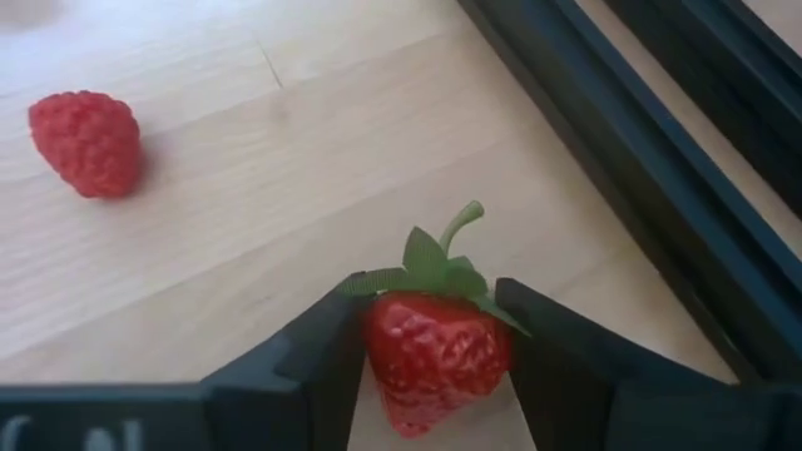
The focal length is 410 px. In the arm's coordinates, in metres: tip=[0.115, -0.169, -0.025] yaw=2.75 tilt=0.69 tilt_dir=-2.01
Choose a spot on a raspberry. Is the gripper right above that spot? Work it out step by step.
Raspberry: at (87, 140)
Where the gripper would land: (441, 296)
Error right in the image ≈ -0.093 m
Error up in the image ≈ 0.037 m
Image right, in the arm's axes = (cos(yaw), sin(yaw)) = (cos(2.75), sin(2.75)) = (-0.924, 0.382)
Image up, in the arm's axes = (-sin(yaw), cos(yaw)) = (-0.382, -0.924)
Move = error right * image right + error up * image up = -0.093 * (-0.924, 0.382) + 0.037 * (-0.382, -0.924) = (0.072, -0.070) m
Goal = tip + move = (0.115, -0.169) + (0.072, -0.070) = (0.187, -0.239) m
Distance to move = sqrt(0.072^2 + (-0.070)^2) = 0.100 m
Lined up (within 0.02 m)? 0.100 >= 0.02, so no
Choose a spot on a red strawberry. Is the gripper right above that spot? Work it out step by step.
Red strawberry: at (437, 357)
Where the gripper would land: (441, 296)
Error right in the image ≈ -0.004 m
Error up in the image ≈ -0.016 m
Image right, in the arm's axes = (cos(yaw), sin(yaw)) = (cos(2.75), sin(2.75)) = (-0.924, 0.382)
Image up, in the arm's axes = (-sin(yaw), cos(yaw)) = (-0.382, -0.924)
Move = error right * image right + error up * image up = -0.004 * (-0.924, 0.382) + (-0.016) * (-0.382, -0.924) = (0.010, 0.013) m
Goal = tip + move = (0.115, -0.169) + (0.010, 0.013) = (0.125, -0.156) m
Distance to move = sqrt(0.010^2 + 0.013^2) = 0.016 m
Lined up (within 0.02 m)? 0.016 < 0.02, so yes
